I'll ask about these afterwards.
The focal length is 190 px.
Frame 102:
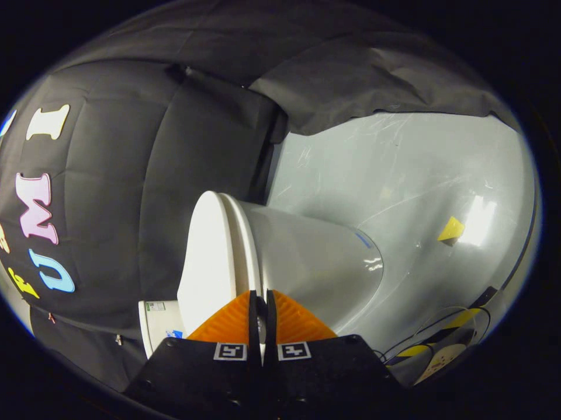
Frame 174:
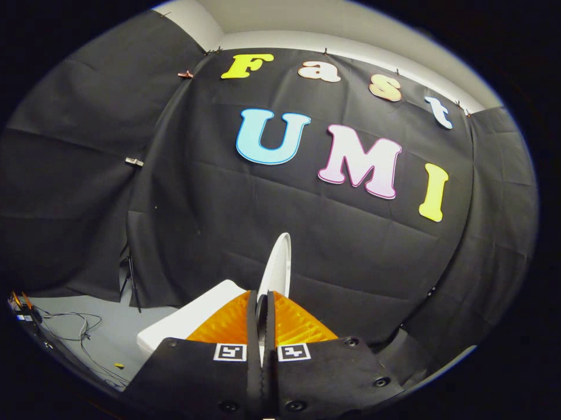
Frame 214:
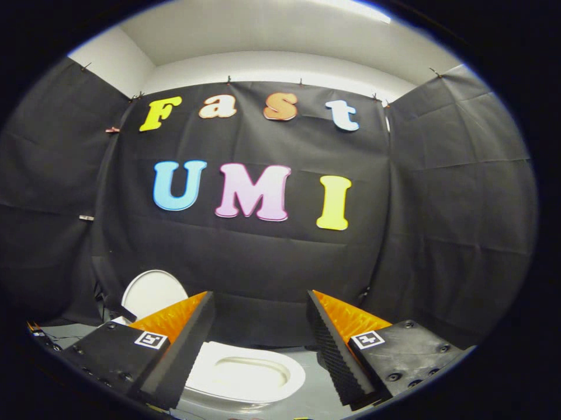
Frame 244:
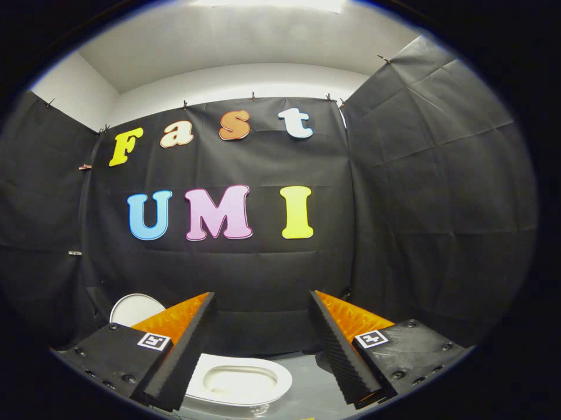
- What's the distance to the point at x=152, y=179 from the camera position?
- 99.2 centimetres
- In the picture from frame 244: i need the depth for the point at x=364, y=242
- 96.5 centimetres
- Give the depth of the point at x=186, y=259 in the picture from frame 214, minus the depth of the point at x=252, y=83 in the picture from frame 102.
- 28.1 centimetres
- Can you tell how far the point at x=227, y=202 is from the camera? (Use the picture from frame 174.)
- 85.0 centimetres
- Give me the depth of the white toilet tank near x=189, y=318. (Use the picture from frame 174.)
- 27.4 centimetres
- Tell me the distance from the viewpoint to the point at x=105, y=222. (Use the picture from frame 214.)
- 90.4 centimetres
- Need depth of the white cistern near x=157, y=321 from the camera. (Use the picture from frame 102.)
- 37.3 centimetres
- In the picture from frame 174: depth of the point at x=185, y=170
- 88.8 centimetres
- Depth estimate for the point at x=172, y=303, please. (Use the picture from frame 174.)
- 96.8 centimetres
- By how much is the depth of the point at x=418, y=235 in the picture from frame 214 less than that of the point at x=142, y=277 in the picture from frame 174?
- 14.2 centimetres
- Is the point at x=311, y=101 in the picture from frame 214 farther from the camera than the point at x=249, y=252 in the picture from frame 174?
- yes
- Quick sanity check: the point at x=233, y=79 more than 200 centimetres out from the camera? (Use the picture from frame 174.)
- no
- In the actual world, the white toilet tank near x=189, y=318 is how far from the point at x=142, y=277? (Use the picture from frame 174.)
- 97.7 centimetres
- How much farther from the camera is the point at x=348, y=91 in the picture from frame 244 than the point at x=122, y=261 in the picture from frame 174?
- 46.6 centimetres
